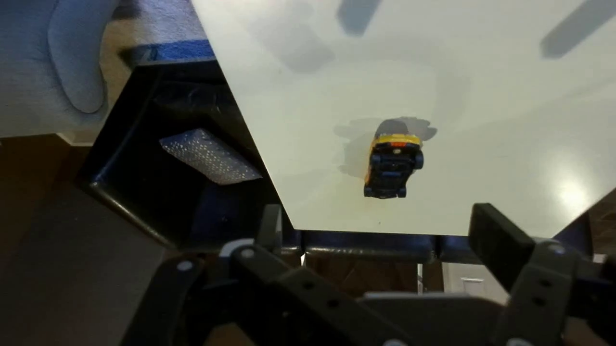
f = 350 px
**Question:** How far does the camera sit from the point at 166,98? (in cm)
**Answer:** 139.6 cm

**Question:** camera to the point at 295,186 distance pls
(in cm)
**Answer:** 29.5 cm

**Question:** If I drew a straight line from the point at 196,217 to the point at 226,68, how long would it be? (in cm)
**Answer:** 170.4 cm

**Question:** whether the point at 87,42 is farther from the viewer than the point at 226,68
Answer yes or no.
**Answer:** Yes

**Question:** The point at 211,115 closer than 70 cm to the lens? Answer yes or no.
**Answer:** No

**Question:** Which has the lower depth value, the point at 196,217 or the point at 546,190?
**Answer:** The point at 546,190

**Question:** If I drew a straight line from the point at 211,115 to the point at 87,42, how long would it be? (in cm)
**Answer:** 44.2 cm

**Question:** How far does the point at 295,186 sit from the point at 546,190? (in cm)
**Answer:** 19.3 cm

